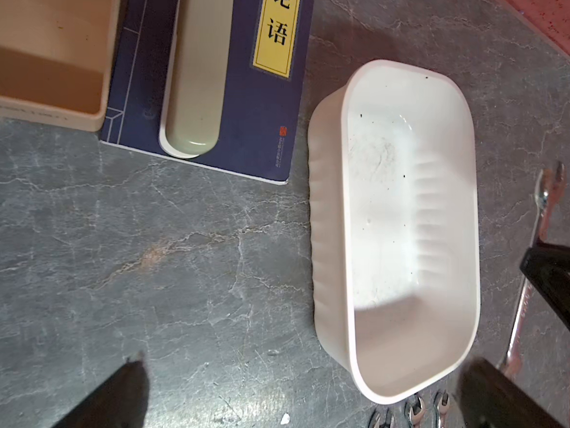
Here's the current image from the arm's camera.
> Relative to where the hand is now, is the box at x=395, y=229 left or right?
Right
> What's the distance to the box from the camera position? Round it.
About 14 in
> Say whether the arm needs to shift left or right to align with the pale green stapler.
Left
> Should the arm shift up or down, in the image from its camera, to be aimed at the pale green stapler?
Up
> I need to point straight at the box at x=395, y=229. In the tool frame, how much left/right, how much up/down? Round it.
Right 4 in; down 4 in
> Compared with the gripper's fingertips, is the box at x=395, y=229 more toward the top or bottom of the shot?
Top
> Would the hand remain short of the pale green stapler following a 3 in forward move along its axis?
Yes
